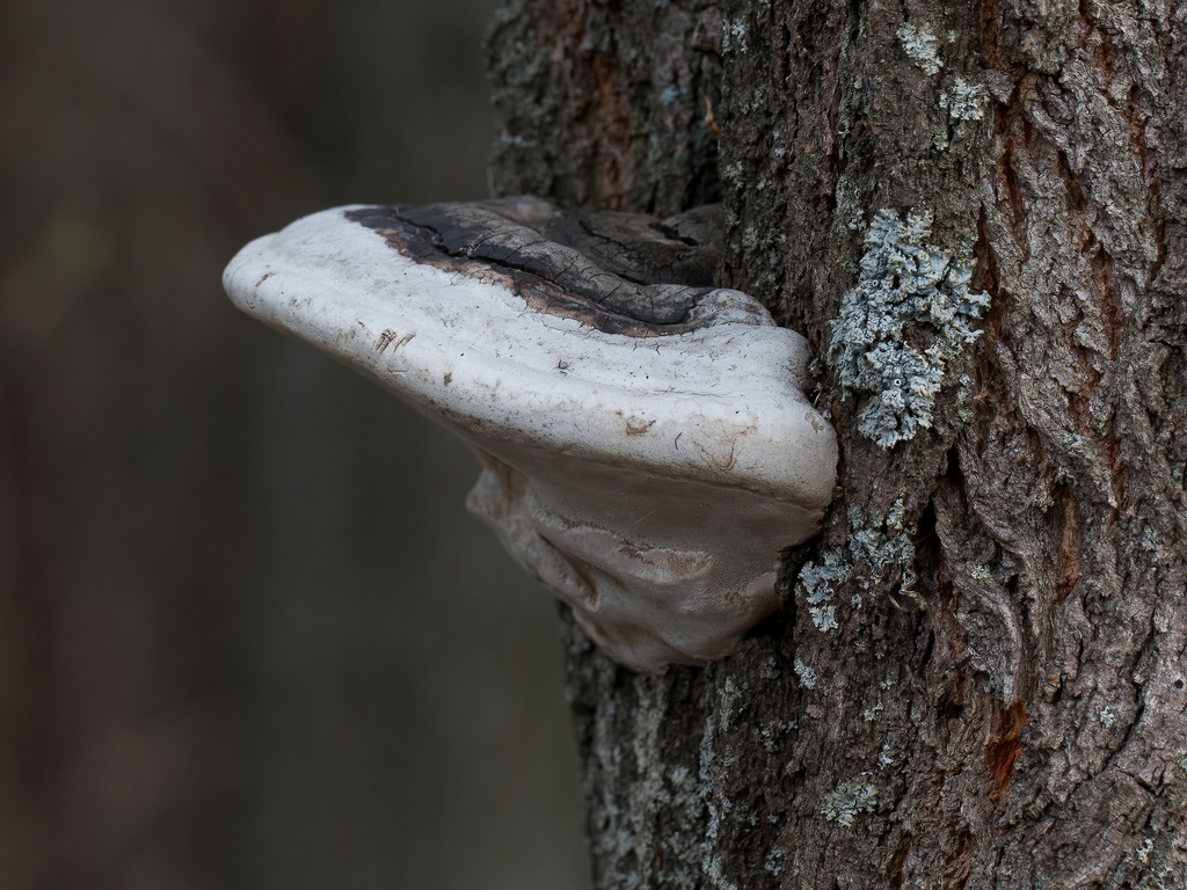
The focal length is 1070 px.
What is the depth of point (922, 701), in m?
0.264
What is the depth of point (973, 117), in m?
0.242
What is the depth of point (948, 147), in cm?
24.4
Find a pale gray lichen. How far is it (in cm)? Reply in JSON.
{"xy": [886, 314], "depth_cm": 25.5}
